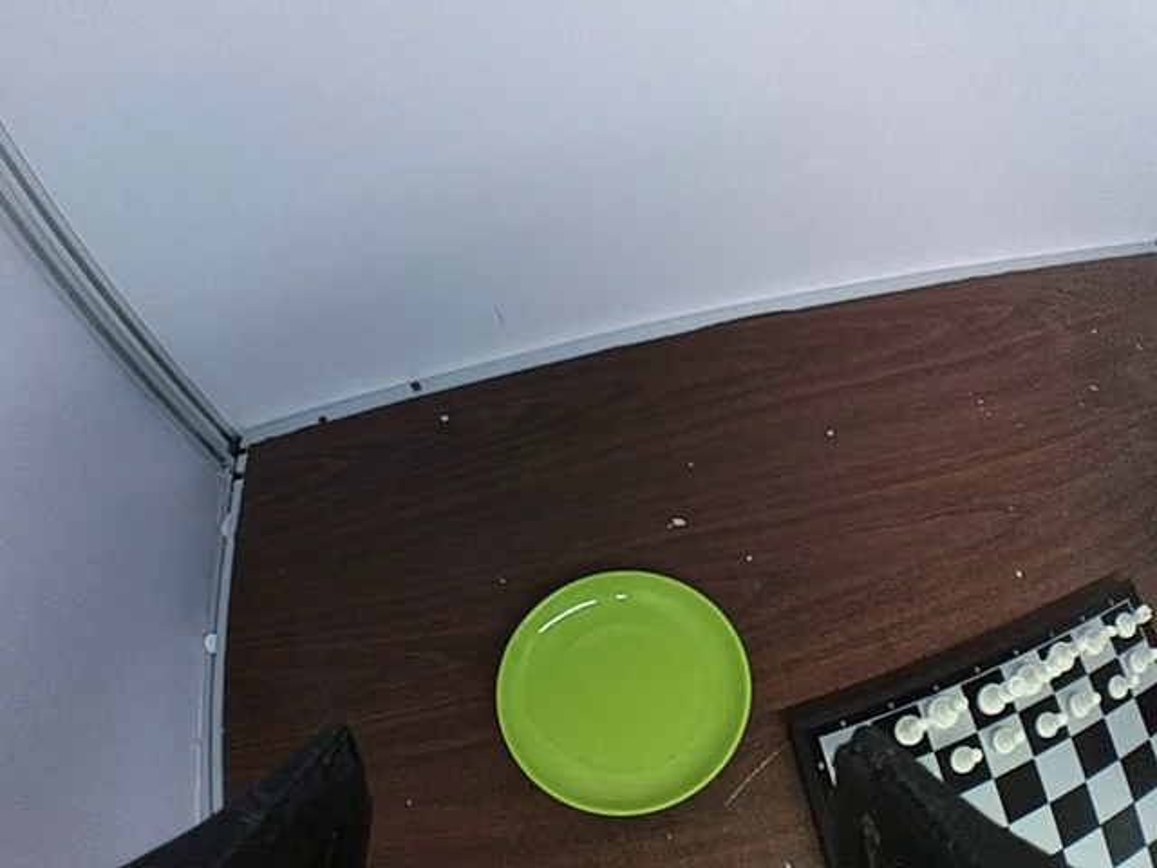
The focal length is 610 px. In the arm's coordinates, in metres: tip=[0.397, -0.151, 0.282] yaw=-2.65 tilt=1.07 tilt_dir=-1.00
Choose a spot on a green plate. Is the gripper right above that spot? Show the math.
Green plate: at (624, 677)
Where the gripper would land: (662, 822)
Error right in the image: about -0.020 m
Error up in the image: about 0.090 m
Image right, in the arm's axes = (cos(yaw), sin(yaw)) = (cos(-2.65), sin(-2.65)) = (-0.882, -0.472)
Image up, in the arm's axes = (-sin(yaw), cos(yaw)) = (0.472, -0.882)
Move = error right * image right + error up * image up = -0.020 * (-0.882, -0.472) + 0.090 * (0.472, -0.882) = (0.060, -0.070) m
Target = tip + move = (0.397, -0.151) + (0.060, -0.070) = (0.457, -0.221) m
Distance to move = sqrt(0.060^2 + (-0.070)^2) = 0.092 m
Lined up (within 0.02 m)? 0.092 >= 0.02, so no
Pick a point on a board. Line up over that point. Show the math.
Board: at (1074, 791)
Where the gripper would land: (662, 822)
Error right in the image: about 0.257 m
Error up in the image: about -0.024 m (as if seen from straight overhead; perspective puts the point's pixel above the landing spot)
Image right, in the arm's axes = (cos(yaw), sin(yaw)) = (cos(-2.65), sin(-2.65)) = (-0.882, -0.472)
Image up, in the arm's axes = (-sin(yaw), cos(yaw)) = (0.472, -0.882)
Move = error right * image right + error up * image up = 0.257 * (-0.882, -0.472) + (-0.024) * (0.472, -0.882) = (-0.238, -0.100) m
Target = tip + move = (0.397, -0.151) + (-0.238, -0.100) = (0.159, -0.251) m
Distance to move = sqrt((-0.238)^2 + (-0.100)^2) = 0.258 m
Lined up already (within 0.02 m)? 0.258 >= 0.02, so no
